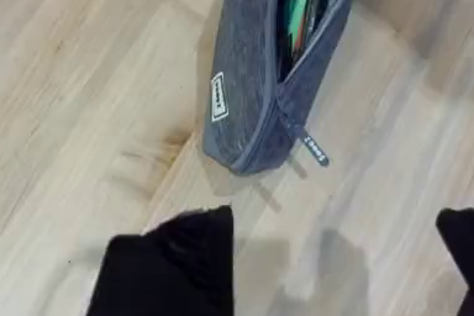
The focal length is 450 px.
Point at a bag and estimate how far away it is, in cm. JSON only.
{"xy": [263, 69], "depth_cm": 32.9}
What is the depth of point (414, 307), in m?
0.40
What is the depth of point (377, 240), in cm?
40.7
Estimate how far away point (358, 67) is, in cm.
43.6
